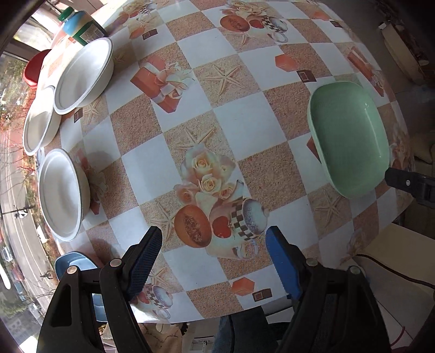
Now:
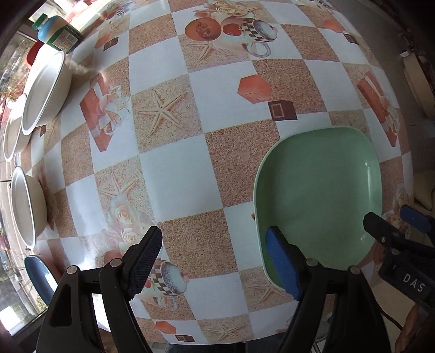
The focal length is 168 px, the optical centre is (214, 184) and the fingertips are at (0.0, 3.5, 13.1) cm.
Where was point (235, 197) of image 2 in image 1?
[293, 132]
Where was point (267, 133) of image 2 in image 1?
[301, 89]
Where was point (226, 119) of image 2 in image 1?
[273, 82]
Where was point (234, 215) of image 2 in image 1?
[295, 146]
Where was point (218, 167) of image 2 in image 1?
[277, 112]
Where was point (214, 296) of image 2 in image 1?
[291, 226]
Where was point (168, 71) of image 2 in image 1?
[220, 51]
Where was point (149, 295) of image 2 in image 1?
[227, 247]
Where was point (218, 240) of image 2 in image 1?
[288, 167]
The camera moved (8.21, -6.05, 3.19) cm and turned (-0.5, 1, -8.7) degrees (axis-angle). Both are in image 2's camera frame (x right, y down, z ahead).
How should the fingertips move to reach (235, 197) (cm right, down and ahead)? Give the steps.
In image 1: (293, 132)
Lens distortion: too large to triangulate
Depth by eye ≈ 14.8 cm
Right of the camera = (x - centre x) · depth / focal length = (235 - 214) · 14.8 / 168 = 1.9 cm
Down from the camera = (y - centre y) · depth / focal length = (197 - 184) · 14.8 / 168 = 1.1 cm
From the fingertips = (right, down, depth) - fingertips = (1.9, 1.1, 14.8) - (0.0, 3.5, 13.1) = (1.9, -2.4, 1.7) cm
Would the fingertips close on that exact spot? no
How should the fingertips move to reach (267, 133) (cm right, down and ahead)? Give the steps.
In image 1: (301, 89)
Lens distortion: too large to triangulate
Depth by eye ≈ 14.3 cm
Right of the camera ≈ 4.9 cm
Down from the camera ≈ -4.7 cm
From the fingertips = (right, down, depth) - fingertips = (4.9, -4.7, 14.3) - (0.0, 3.5, 13.1) = (4.9, -8.2, 1.2) cm
Would the fingertips close on that exact spot? no
